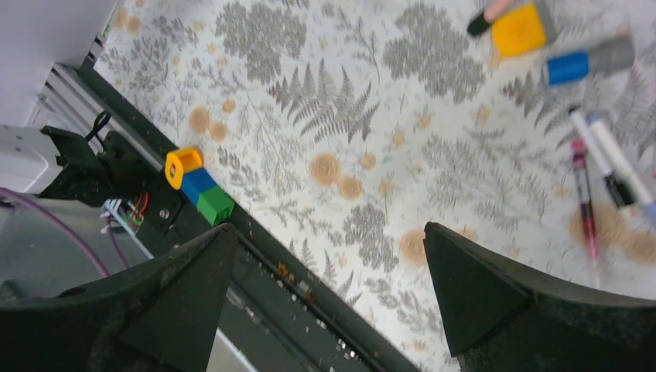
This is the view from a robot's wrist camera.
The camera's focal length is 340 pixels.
How far should you strafe to line up with the red pen @ <582, 178>? right 24.4cm
Approach-axis distance from fingertips to the red pen @ <582, 178>, please. 13.3cm
